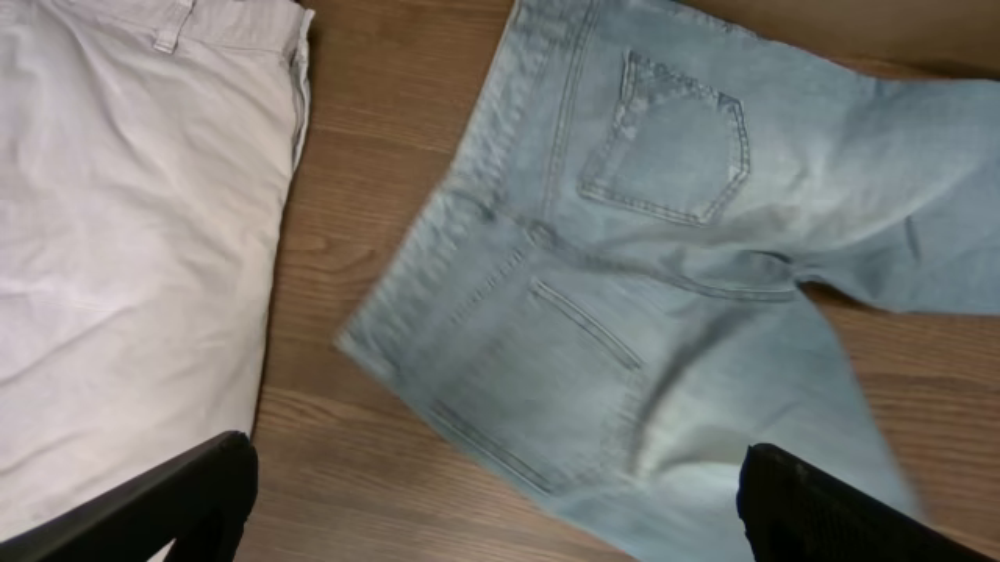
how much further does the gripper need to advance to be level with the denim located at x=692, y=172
The denim located at x=692, y=172 is 13.4 in ahead.
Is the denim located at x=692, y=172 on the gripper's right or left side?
Right, I think.
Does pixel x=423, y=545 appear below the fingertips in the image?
Yes.
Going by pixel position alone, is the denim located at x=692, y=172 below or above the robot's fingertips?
The denim located at x=692, y=172 appears above the robot's fingertips in the camera image.
